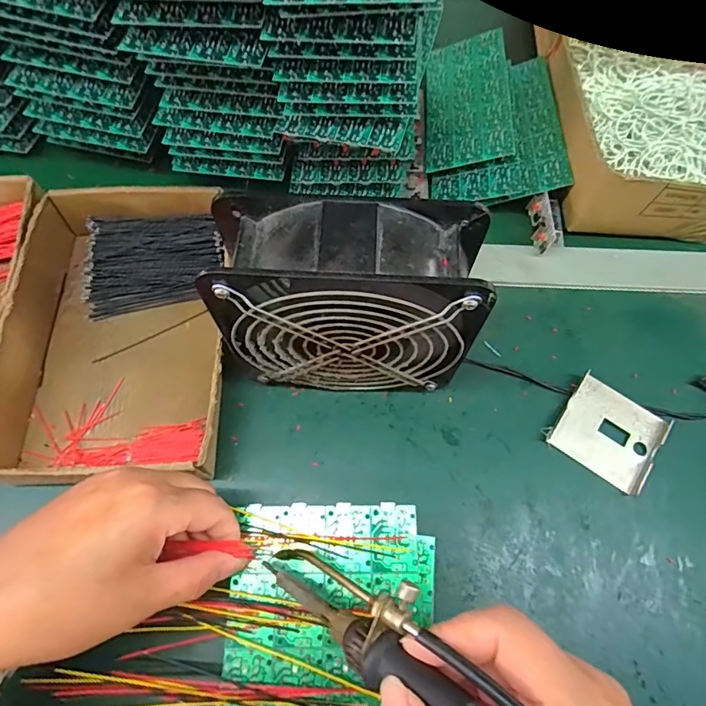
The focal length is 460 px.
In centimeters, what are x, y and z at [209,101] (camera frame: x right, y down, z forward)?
(-12.0, -21.1, 38.9)

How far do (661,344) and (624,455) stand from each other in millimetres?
106

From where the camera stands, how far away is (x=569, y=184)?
0.407 metres

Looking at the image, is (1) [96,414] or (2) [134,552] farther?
(1) [96,414]

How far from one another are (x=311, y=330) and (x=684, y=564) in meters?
0.295

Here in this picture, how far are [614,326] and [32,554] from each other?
0.409 m

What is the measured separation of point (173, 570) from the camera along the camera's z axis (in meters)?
0.217

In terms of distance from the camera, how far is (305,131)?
375 mm

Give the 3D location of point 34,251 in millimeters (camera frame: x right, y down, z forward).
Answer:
(-250, -80, 363)

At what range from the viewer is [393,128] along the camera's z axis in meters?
0.371

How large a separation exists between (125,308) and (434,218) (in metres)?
0.269

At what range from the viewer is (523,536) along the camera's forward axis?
1.037ft

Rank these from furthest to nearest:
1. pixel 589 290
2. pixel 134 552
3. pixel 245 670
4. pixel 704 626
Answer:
pixel 589 290, pixel 704 626, pixel 245 670, pixel 134 552

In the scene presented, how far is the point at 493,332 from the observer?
1.245 feet

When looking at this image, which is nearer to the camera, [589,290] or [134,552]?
[134,552]

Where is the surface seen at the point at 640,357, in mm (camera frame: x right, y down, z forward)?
(231, 3, 373)

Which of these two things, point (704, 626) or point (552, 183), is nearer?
point (704, 626)

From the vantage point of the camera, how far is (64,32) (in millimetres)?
349

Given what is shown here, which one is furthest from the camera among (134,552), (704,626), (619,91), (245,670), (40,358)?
(619,91)

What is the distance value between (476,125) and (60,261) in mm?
393

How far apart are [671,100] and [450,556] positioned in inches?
19.62

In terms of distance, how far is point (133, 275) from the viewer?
0.385 meters

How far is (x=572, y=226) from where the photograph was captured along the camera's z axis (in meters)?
0.419
